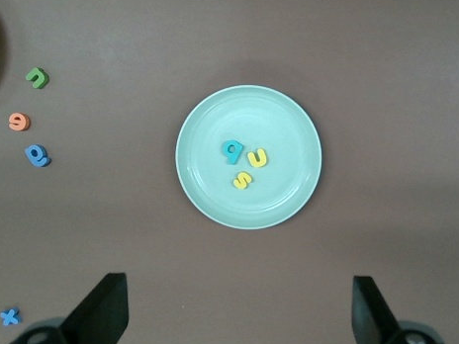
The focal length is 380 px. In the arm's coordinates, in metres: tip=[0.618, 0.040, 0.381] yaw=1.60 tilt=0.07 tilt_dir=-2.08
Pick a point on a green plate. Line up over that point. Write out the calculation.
Green plate: pixel (208, 188)
Where the gripper would land: (275, 166)
Offset right in the image ≈ -0.095 m
Offset up in the image ≈ -0.031 m
Image right, in the arm's axes = (cos(yaw), sin(yaw)) = (cos(1.60), sin(1.60)) = (-0.029, 1.000)
Image up, in the arm's axes = (-sin(yaw), cos(yaw)) = (-1.000, -0.029)
Move = offset right * image right + offset up * image up = -0.095 * (-0.029, 1.000) + (-0.031) * (-1.000, -0.029) = (0.034, -0.094) m
Goal = tip + move = (0.618, 0.040) + (0.034, -0.094) = (0.652, -0.054) m
Length of the move = sqrt(0.034^2 + (-0.094)^2) = 0.100 m
Lined up before moving (within 0.02 m)? 0.100 >= 0.02, so no
